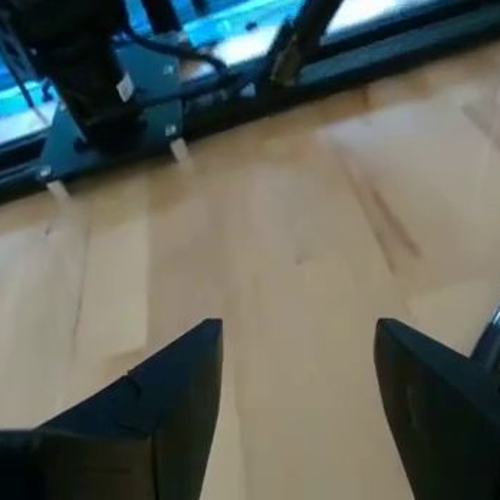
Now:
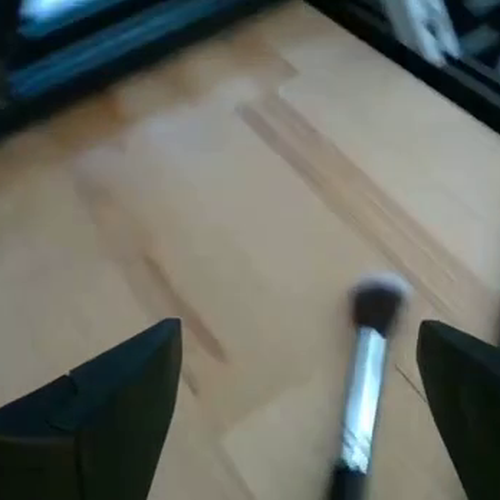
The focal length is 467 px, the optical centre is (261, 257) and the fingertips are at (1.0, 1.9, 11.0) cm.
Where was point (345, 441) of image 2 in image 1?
out of view
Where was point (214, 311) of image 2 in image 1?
[416, 225]
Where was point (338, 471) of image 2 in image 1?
[489, 327]
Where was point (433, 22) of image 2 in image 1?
out of view
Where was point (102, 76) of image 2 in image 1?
[363, 74]
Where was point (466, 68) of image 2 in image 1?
out of view
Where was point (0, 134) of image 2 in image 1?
[289, 104]
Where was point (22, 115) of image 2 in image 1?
[303, 94]
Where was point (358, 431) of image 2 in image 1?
out of view
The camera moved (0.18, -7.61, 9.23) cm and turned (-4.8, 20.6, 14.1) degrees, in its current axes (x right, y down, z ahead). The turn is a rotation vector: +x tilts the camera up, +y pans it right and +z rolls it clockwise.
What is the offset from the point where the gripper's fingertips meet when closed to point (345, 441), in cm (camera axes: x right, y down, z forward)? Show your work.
Match in image 1: out of view, so can't triangulate
Depth ≈ 16.5 cm
Right of the camera = (x - centre x) * depth / focal length = (345 - 261) * 16.5 / 467 = 3.0 cm
Down from the camera = (y - centre y) * depth / focal length = (441 - 257) * 16.5 / 467 = 6.5 cm
Offset = (right, down, depth) - fingertips = (3.0, 6.5, 16.5) - (1.0, 1.9, 11.0) = (2.0, 4.6, 5.5) cm
If I closed now, would that point be between the fingertips? no
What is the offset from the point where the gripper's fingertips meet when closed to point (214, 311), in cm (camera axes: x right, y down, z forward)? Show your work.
Match in image 1: (416, 225)
Lens distortion: small
Corrected for the turn = (416, 225) rotated by (4.8, -20.6, -14.1) degrees = (228, 172)
Shift in y = 172 - 311 = -139 px
Pixels from centre = 172 - 257 = -85 px
Depth = (focal length * move down - pixels from centre * move ahead) / shift = (467 * (-7.61) - (-85) * 9.23) / (-139) = (-3553.87 - (-784.55)) / (-139) = -2769.32 / (-139) = 19.9 cm
Right of the camera = (x - centre x) * depth / focal length = (214 - 261) * 19.9 / 467 = -2.0 cm
Down from the camera = (y - centre y) * depth / focal length = (311 - 257) * 19.9 / 467 = 2.3 cm
Offset = (right, down, depth) - fingertips = (-2.0, 2.3, 19.9) - (1.0, 1.9, 11.0) = (-3.0, 0.4, 8.9) cm
If I closed now, would that point be between the fingertips? no
